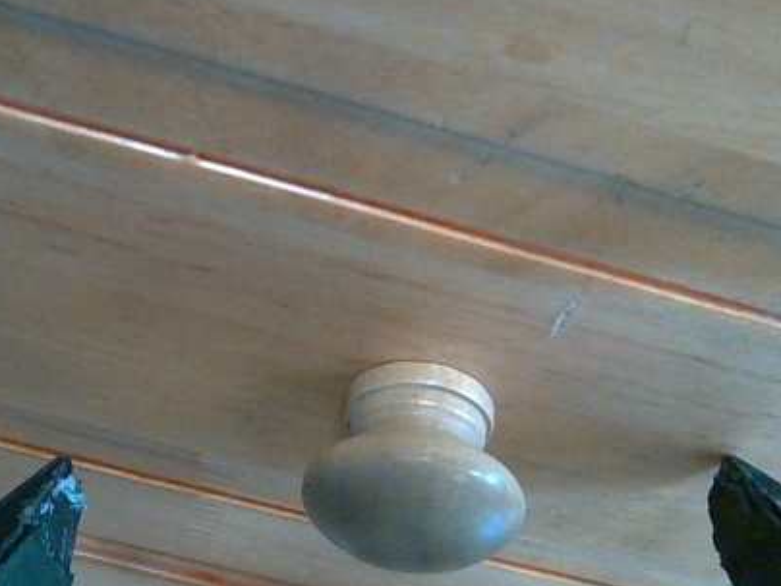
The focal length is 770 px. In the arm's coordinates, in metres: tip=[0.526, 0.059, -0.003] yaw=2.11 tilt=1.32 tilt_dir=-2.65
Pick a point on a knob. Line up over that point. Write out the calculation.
Knob: pixel (414, 484)
Going straight down, the gripper lands at: (380, 474)
Error right in the picture ≈ -0.002 m
Error up in the picture ≈ -0.013 m
Picture right, in the arm's axes = (cos(yaw), sin(yaw)) = (cos(2.11), sin(2.11)) = (-0.513, 0.858)
Picture up, in the arm's axes = (-sin(yaw), cos(yaw)) = (-0.858, -0.513)
Move = error right · picture right + error up · picture up = -0.002 · (-0.513, 0.858) + (-0.013) · (-0.858, -0.513) = (0.012, 0.005) m
New position = tip + move = (0.526, 0.059) + (0.012, 0.005) = (0.538, 0.064) m
Length of the move = √(0.012² + 0.005²) = 0.013 m
Lined up before moving (within 0.02 m)? 0.013 < 0.02, so yes
